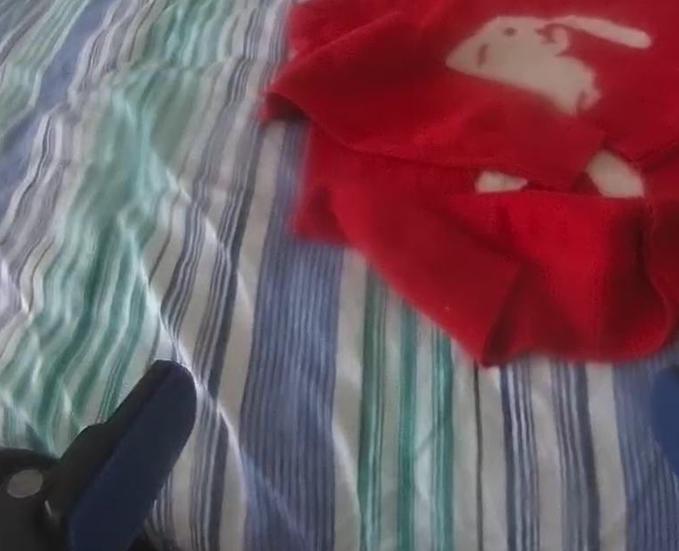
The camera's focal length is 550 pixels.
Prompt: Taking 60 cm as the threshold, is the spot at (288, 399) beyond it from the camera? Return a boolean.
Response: False

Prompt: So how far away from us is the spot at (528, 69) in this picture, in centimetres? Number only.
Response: 36.2

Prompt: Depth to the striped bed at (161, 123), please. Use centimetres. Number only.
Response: 40.4

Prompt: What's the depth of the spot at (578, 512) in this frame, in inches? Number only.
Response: 9.0

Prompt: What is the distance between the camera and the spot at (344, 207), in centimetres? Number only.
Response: 31.4

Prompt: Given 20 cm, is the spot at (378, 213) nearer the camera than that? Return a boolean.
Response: False

